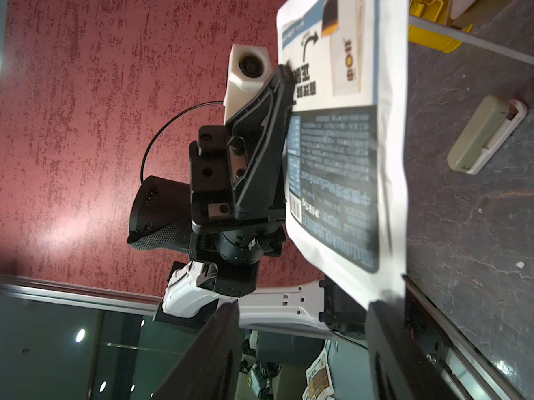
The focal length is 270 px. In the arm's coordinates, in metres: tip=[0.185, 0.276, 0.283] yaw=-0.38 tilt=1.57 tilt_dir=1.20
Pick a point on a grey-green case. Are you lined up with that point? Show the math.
Grey-green case: at (482, 135)
Where the gripper would land if lowered vertically: right of the image
Offset right in the image ~ 0.016 m, ignoring height (the point only appears left of the landing spot because of the viewpoint)
Offset up in the image ~ 0.261 m
Image right, in the arm's axes = (cos(yaw), sin(yaw)) = (cos(-0.38), sin(-0.38)) = (0.929, -0.371)
Image up, in the arm's axes = (-sin(yaw), cos(yaw)) = (0.371, 0.929)
Move = offset right * image right + offset up * image up = 0.016 * (0.929, -0.371) + 0.261 * (0.371, 0.929) = (0.112, 0.237) m
Target = tip + move = (0.185, 0.276) + (0.112, 0.237) = (0.297, 0.513) m
Length of the move = sqrt(0.112**2 + 0.237**2) = 0.262 m
Lined up (within 0.02 m)? 0.262 >= 0.02, so no
